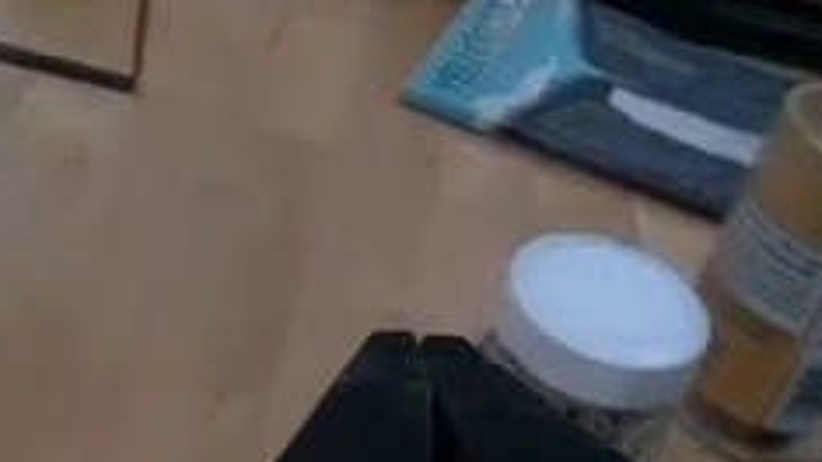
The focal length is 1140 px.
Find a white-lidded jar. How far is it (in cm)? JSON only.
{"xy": [599, 334], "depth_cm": 23.7}
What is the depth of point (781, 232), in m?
0.330
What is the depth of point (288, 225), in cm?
42.3
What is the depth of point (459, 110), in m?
0.509
